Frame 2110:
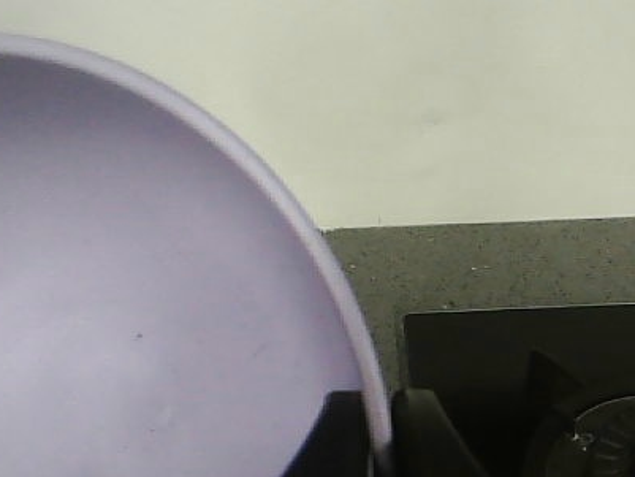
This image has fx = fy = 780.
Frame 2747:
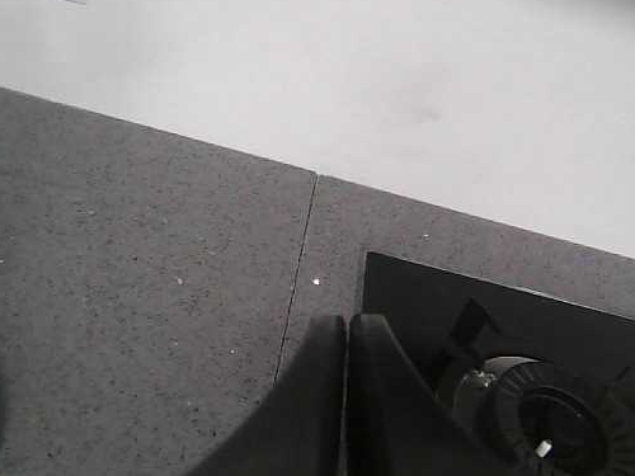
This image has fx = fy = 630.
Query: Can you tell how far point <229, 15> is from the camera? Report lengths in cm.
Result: I'd estimate 54.5 centimetres.
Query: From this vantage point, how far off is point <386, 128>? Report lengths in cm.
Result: About 60.1 centimetres.
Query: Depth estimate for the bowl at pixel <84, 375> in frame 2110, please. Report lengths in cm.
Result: 17.1 centimetres or so.
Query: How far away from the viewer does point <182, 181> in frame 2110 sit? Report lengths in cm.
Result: I'd say 15.1 centimetres.
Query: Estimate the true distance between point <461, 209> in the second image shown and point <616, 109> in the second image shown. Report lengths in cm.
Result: Roughly 17.8 centimetres in a straight line.
